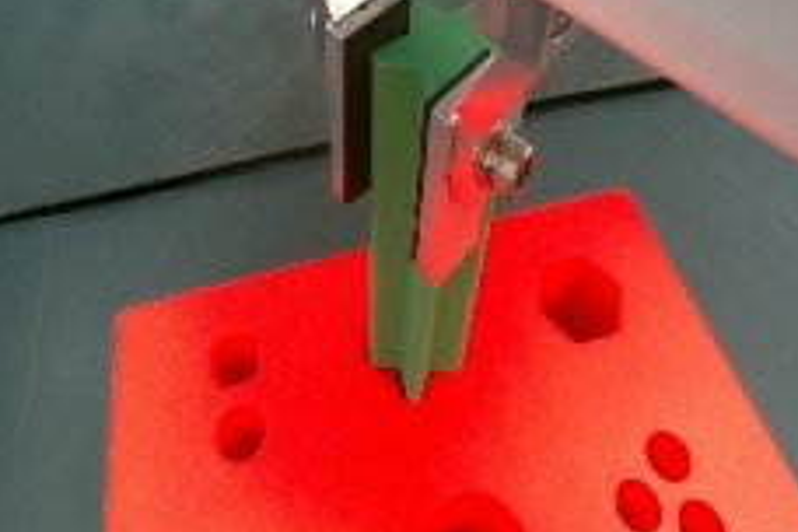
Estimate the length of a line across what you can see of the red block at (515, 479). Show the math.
Physical size ~ 23.7 cm
Endpoints: (110, 479), (789, 479)
Size in the image = 789 - 110 = 679 px
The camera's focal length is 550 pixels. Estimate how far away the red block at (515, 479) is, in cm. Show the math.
Depth = focal length * physical size / size in the image = 550 * 23.7 / 679 = 19.2 cm
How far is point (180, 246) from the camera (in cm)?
31.7
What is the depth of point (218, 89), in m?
0.329
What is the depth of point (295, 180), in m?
0.340
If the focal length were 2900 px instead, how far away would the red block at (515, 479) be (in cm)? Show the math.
Depth = focal length * physical size / size in the image = 2900 * 23.7 / 679 = 101.2 cm
